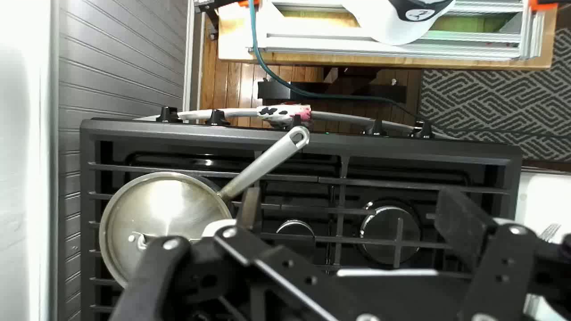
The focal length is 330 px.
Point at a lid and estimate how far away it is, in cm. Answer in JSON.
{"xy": [165, 204], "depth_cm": 45.6}
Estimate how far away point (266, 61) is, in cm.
61.8
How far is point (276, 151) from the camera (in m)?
0.427
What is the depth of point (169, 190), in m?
0.455
